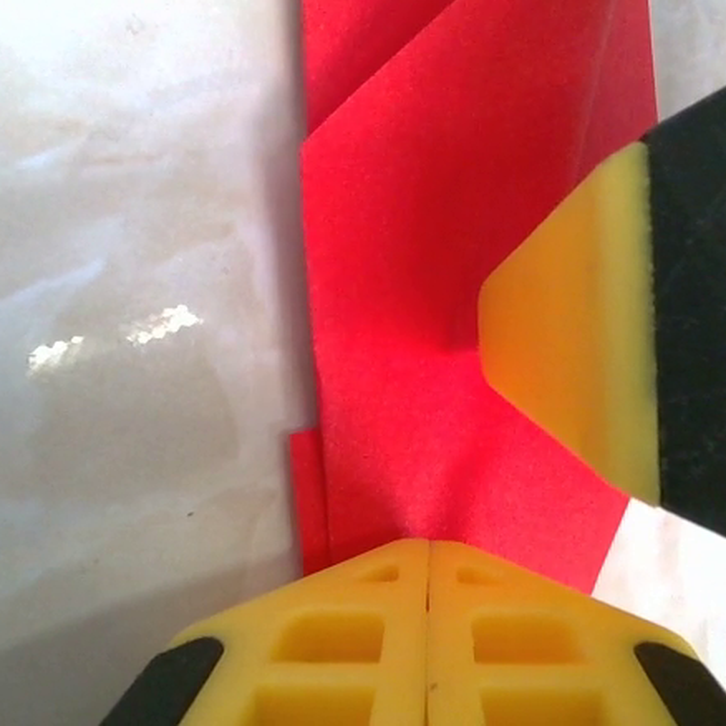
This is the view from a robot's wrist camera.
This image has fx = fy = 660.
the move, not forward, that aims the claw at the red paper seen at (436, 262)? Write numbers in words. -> Right: zero centimetres, up: four centimetres.
